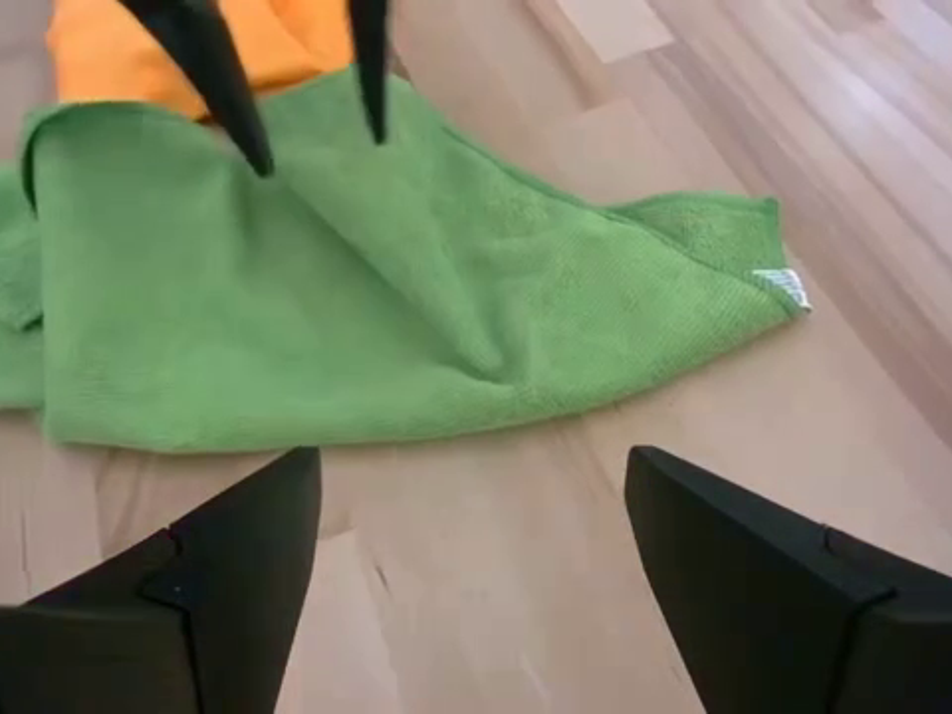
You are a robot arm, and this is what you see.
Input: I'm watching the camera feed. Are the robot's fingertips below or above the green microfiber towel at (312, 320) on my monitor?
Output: below
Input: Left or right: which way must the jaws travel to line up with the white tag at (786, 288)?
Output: right
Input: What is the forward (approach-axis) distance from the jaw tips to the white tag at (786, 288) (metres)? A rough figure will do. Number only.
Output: 0.15
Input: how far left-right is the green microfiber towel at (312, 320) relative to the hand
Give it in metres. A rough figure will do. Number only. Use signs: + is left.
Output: 0.06
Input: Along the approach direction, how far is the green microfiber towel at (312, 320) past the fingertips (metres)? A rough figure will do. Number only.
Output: 0.17
